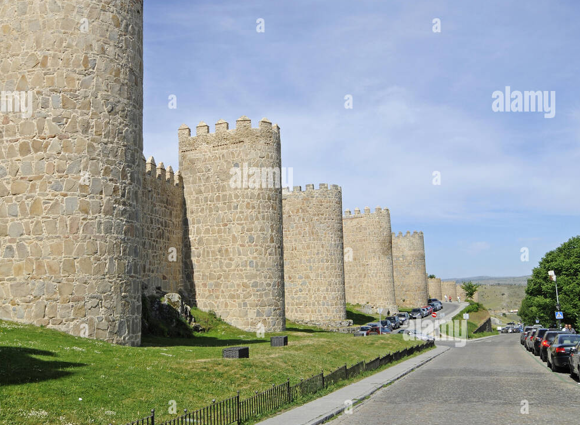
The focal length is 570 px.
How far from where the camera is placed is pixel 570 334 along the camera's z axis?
23.5 metres

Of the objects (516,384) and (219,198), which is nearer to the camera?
(516,384)

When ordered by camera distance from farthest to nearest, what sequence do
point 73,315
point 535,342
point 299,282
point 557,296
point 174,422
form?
point 557,296 > point 299,282 > point 535,342 > point 73,315 > point 174,422

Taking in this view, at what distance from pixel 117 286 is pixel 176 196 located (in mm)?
15502

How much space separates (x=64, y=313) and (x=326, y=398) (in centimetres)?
838

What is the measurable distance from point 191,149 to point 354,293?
131 feet

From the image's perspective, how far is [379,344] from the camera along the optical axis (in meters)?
32.6

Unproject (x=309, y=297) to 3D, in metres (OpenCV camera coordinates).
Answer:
(1.55, 6.98, 46.72)

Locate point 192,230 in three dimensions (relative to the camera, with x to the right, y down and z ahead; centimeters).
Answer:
(-584, 111, 3351)

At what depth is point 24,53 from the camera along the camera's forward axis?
59.0 feet

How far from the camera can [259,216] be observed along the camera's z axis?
32.6m

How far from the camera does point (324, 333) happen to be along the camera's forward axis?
121 ft

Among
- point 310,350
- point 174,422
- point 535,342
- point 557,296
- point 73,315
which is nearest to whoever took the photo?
point 174,422

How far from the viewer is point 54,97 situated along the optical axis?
1780 cm

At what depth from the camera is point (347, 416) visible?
1220cm

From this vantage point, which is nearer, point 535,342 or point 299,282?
point 535,342

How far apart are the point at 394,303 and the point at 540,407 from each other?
55.7 meters

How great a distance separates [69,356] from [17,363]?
196 centimetres

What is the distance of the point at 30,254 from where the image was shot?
1723 cm

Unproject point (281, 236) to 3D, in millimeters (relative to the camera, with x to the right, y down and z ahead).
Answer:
(-519, 1445, 33567)

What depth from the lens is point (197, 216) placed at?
33546mm

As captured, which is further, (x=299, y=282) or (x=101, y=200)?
(x=299, y=282)

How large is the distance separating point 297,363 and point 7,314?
30.9 feet
